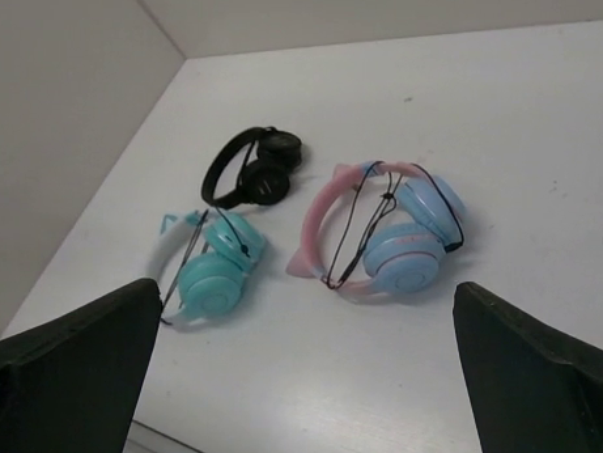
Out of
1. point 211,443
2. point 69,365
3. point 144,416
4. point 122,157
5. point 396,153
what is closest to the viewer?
point 69,365

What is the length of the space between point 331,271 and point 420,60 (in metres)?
0.390

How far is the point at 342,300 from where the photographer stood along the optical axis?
2.044 feet

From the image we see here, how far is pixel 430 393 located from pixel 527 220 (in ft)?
0.736

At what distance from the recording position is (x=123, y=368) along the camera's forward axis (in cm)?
12.5

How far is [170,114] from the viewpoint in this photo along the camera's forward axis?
3.405ft

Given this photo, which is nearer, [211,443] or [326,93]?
[211,443]

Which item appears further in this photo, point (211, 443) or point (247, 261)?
point (247, 261)

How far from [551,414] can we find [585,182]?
0.564 m

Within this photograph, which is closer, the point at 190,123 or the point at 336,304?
the point at 336,304

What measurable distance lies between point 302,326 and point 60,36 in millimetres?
686

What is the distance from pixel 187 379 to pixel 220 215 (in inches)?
8.56

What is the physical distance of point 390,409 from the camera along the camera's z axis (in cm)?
52.5

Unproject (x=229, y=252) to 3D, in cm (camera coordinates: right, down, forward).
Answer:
(-9.1, 3.2, 65.9)

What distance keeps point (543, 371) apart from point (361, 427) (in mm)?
478

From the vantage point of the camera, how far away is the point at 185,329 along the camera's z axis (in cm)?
70.9

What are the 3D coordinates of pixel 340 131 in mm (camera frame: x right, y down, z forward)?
(61, -147, 793)

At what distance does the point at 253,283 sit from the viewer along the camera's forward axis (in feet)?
2.296

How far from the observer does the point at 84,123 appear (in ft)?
3.167

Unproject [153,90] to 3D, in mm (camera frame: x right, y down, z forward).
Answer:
(-308, -283, 1085)

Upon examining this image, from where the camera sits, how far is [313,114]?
0.844 m

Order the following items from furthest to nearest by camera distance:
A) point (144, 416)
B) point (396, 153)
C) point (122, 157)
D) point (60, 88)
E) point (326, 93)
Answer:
1. point (122, 157)
2. point (60, 88)
3. point (326, 93)
4. point (396, 153)
5. point (144, 416)

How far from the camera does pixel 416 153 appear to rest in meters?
0.700
